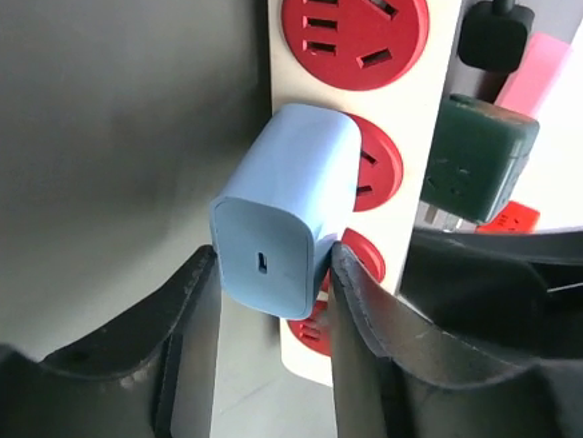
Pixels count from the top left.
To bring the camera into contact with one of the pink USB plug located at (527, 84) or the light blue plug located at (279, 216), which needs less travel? the light blue plug
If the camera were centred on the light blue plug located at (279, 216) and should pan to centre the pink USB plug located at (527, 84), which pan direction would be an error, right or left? left
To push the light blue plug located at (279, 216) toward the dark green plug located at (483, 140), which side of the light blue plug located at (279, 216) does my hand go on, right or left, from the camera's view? left
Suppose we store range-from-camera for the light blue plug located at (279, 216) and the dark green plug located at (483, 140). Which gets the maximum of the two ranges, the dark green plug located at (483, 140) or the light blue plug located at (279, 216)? the dark green plug
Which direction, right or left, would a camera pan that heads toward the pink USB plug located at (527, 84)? right
